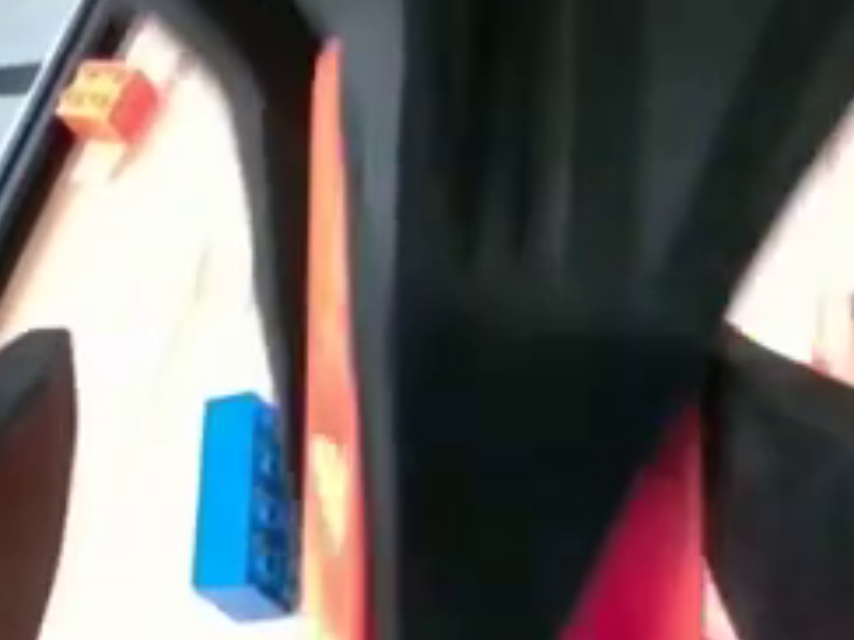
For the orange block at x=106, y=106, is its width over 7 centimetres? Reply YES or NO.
NO
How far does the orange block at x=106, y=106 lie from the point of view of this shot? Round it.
~52 centimetres
